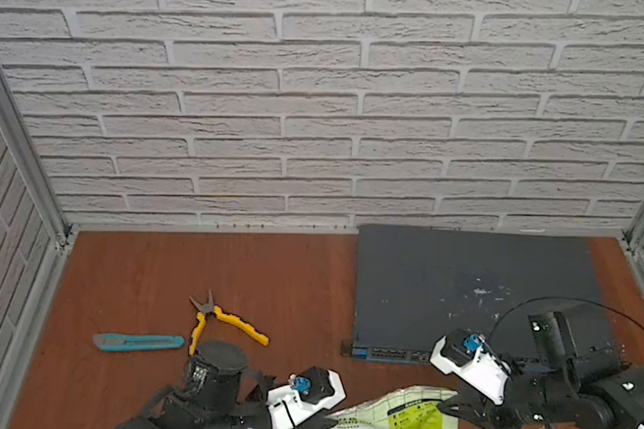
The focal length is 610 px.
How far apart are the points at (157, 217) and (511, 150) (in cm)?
70.7
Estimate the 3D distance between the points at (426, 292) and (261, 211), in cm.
37.8
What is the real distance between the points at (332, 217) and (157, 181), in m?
0.353
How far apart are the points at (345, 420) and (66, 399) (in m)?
0.508
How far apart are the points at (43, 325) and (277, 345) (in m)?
0.429
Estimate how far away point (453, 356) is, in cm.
67.0
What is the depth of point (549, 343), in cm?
64.0
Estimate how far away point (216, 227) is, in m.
1.268
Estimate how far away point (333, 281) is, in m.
1.152
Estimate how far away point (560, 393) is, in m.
0.645
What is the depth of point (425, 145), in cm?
111.9
